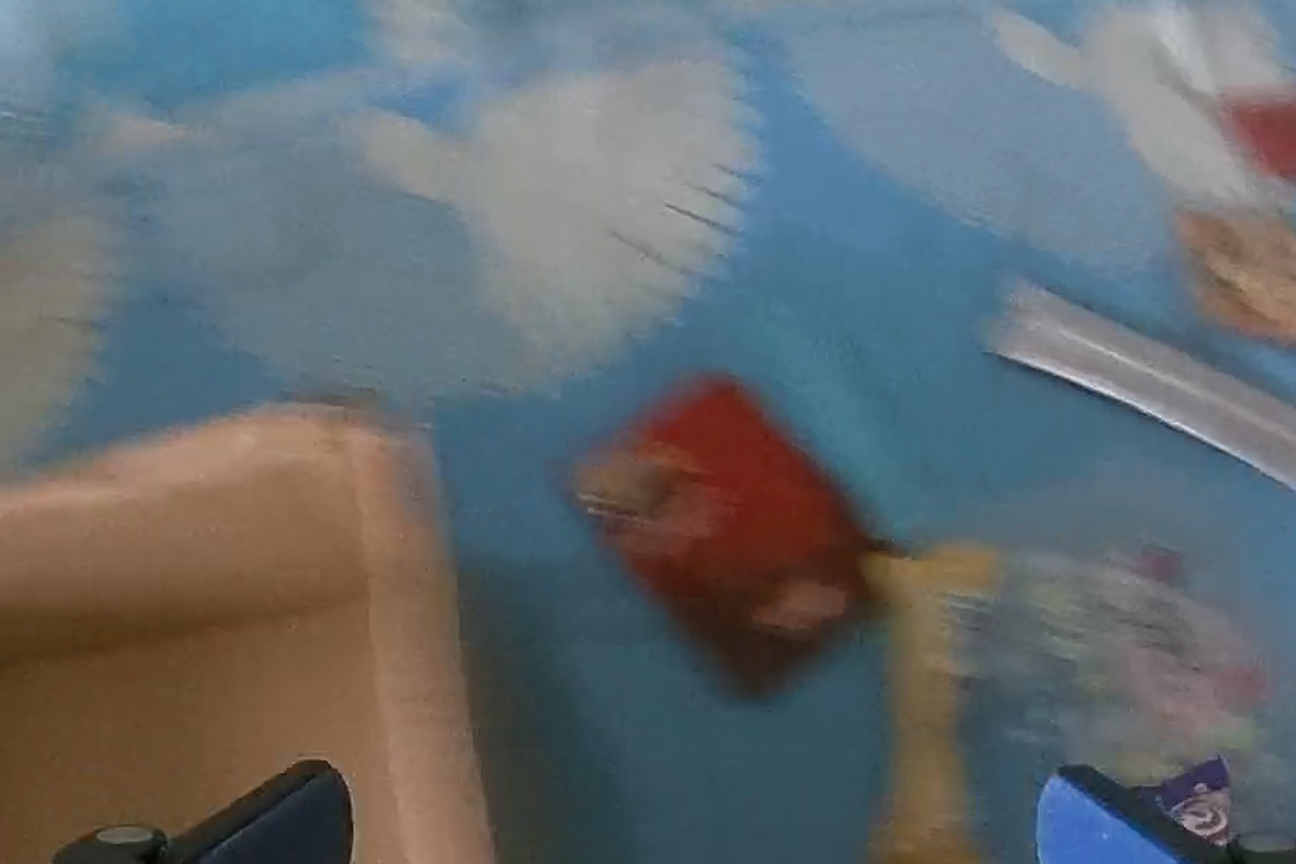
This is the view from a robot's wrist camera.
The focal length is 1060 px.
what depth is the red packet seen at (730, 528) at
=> around 37.4 cm
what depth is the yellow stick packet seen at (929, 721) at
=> around 33.9 cm
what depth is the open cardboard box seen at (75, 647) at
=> around 32.1 cm
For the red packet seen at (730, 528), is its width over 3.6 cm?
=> yes
